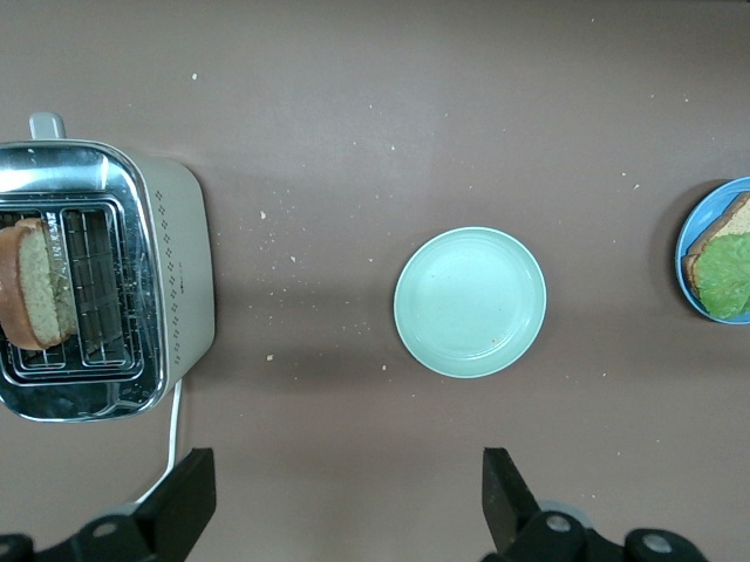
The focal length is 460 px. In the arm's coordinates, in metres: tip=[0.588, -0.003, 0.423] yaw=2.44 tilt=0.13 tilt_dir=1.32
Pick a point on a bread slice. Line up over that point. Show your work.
Bread slice: at (38, 309)
Going straight down, the gripper lands at: (351, 267)
Error right in the picture ≈ -0.247 m
Error up in the picture ≈ 0.010 m (measured parallel to the ground, though from here the point appears below the landing spot)
Picture right, in the arm's axes = (cos(yaw), sin(yaw)) = (cos(2.44), sin(2.44)) = (-0.764, 0.645)
Picture up, in the arm's axes = (-sin(yaw), cos(yaw)) = (-0.645, -0.764)
Move = error right × picture right + error up × picture up = -0.247 × (-0.764, 0.645) + 0.010 × (-0.645, -0.764) = (0.182, -0.167) m
New position = tip + move = (0.588, -0.003) + (0.182, -0.167) = (0.770, -0.170) m
Distance to move = √(0.182² + (-0.167)²) = 0.247 m
Lined up already (within 0.02 m)? 0.247 ≥ 0.02, so no
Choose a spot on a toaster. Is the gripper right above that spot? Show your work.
Toaster: at (123, 211)
Going straight down, the gripper lands at: (351, 267)
Error right in the picture ≈ -0.189 m
Error up in the picture ≈ 0.084 m
Picture right, in the arm's axes = (cos(yaw), sin(yaw)) = (cos(2.44), sin(2.44)) = (-0.764, 0.645)
Picture up, in the arm's axes = (-sin(yaw), cos(yaw)) = (-0.645, -0.764)
Move = error right × picture right + error up × picture up = -0.189 × (-0.764, 0.645) + 0.084 × (-0.645, -0.764) = (0.090, -0.186) m
New position = tip + move = (0.588, -0.003) + (0.090, -0.186) = (0.678, -0.189) m
Distance to move = √(0.090² + (-0.186)²) = 0.207 m
Lined up (within 0.02 m)? 0.207 ≥ 0.02, so no
